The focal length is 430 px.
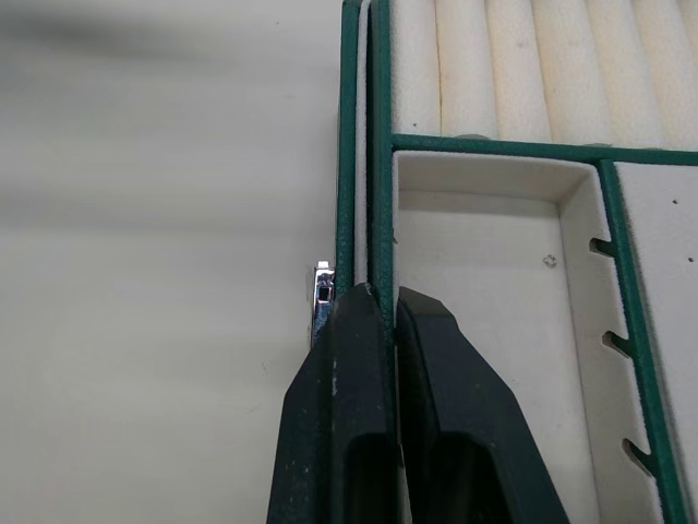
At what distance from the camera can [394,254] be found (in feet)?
0.308

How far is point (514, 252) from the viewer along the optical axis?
0.388 ft

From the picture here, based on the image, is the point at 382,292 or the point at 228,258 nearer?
the point at 382,292

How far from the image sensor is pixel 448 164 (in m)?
0.111

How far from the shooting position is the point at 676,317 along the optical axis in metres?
0.097

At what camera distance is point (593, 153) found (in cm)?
11.2

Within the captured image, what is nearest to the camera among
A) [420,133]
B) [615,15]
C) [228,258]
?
[420,133]

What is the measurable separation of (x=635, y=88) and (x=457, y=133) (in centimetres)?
5.9

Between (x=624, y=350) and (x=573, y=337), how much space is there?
0.015 metres

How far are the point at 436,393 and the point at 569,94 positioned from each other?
10.3 centimetres

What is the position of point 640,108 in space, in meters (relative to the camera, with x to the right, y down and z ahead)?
(0.084, -0.044, 0.122)

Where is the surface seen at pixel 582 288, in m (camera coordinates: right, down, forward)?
(0.061, 0.007, 0.111)

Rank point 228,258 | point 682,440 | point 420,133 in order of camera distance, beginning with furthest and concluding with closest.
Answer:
1. point 228,258
2. point 420,133
3. point 682,440

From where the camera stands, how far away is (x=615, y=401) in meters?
0.097

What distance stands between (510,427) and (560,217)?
0.080 meters

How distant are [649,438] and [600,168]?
6.5 cm

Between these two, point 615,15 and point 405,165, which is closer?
point 405,165

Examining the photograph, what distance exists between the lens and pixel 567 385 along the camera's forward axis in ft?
0.356

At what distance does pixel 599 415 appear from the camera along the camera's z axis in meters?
0.102

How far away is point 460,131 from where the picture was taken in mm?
113

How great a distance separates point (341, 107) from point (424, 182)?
0.101ft

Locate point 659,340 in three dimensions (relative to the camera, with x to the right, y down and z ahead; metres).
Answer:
(0.069, 0.018, 0.094)

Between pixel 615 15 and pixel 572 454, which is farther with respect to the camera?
pixel 615 15
